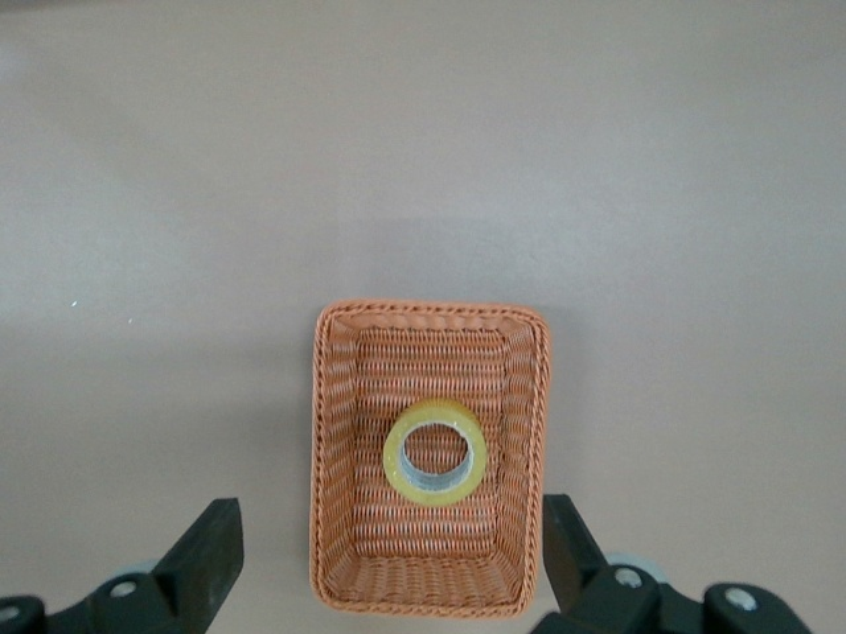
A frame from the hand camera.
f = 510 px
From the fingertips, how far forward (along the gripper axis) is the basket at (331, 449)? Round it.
Close to 15in.
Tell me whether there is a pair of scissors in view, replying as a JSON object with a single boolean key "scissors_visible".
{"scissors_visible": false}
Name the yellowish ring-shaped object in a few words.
A roll of tape
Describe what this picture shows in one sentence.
A roll of yellowish tape lies in a rectangular brown woven basket on a plain gray surface, with the black fingers of a gripper at the bottom of the view.
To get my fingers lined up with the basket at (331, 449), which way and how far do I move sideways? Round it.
From here, 3in left.
